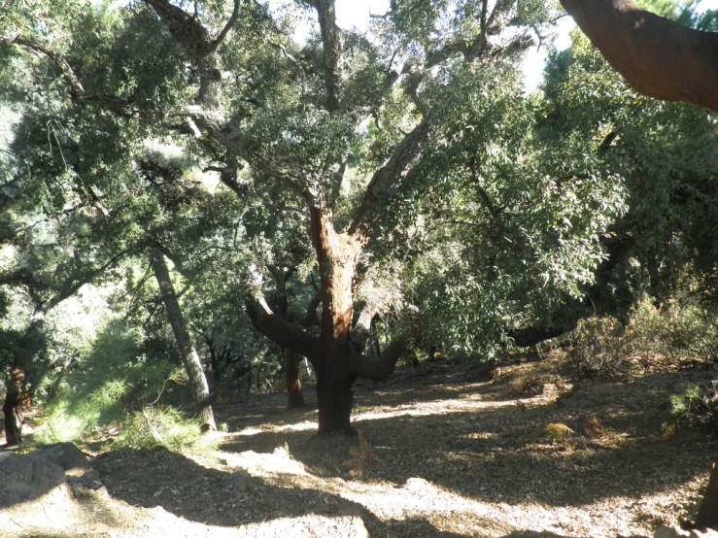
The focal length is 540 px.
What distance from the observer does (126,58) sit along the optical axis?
7906 mm

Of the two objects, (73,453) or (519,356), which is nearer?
(73,453)

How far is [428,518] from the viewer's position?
5.03 meters

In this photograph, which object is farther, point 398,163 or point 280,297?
point 280,297

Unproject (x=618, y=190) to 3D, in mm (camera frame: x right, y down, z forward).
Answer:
(2744, -827, 5699)

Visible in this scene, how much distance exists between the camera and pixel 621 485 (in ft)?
19.2

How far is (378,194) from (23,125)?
623 centimetres

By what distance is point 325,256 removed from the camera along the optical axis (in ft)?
26.9

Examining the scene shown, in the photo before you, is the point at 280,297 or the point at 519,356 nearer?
the point at 280,297

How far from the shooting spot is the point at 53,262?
12352 millimetres

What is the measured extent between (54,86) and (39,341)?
6396 mm

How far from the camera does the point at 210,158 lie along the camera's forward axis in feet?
35.0

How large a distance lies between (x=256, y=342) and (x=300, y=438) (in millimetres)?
9358

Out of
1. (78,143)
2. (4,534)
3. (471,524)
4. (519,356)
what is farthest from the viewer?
(519,356)

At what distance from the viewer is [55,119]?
26.7 ft

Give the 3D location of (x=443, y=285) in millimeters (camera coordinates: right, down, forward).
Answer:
(1009, 203, 6430)

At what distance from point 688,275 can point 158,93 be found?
25.7ft

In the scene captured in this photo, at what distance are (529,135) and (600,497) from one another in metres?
4.38

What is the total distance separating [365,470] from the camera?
24.1 feet

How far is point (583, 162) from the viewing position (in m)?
5.65

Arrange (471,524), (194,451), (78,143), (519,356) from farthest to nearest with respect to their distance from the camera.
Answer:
(519,356)
(78,143)
(194,451)
(471,524)

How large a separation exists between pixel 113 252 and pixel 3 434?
28.9 ft

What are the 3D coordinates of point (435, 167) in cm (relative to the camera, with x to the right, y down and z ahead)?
(95, -126, 669)
